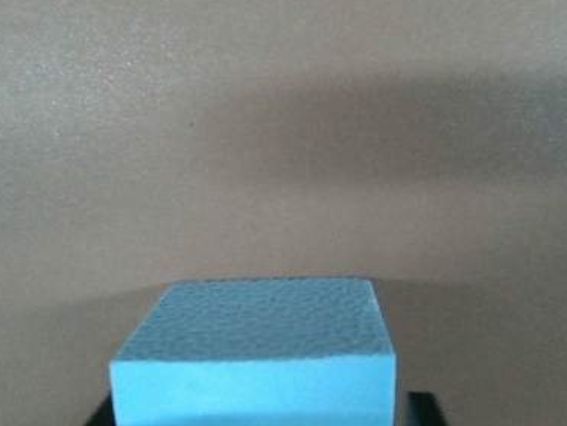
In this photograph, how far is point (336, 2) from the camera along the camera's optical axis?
0.162 metres

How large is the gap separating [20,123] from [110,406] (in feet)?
0.271

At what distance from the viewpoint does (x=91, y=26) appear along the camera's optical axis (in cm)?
16.4

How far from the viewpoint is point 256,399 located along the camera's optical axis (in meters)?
0.114

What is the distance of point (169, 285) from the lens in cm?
17.5

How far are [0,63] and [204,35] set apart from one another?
0.057 metres

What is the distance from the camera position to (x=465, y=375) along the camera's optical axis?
6.99 inches

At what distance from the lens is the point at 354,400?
0.115 meters

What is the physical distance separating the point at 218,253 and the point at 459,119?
0.080m

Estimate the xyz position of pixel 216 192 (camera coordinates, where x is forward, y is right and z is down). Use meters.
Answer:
(0.171, -0.019, -0.006)

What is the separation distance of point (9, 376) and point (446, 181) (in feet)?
0.469

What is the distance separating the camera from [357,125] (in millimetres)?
167

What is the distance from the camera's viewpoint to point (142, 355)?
11.6 centimetres

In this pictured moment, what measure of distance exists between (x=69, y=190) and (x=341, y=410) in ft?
0.337

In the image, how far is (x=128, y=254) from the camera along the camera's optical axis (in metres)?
0.174

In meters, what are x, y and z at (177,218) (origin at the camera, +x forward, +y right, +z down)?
(0.172, -0.031, 0.002)

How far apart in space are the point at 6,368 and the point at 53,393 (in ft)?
0.052

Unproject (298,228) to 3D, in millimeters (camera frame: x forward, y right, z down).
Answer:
(172, 5, 5)
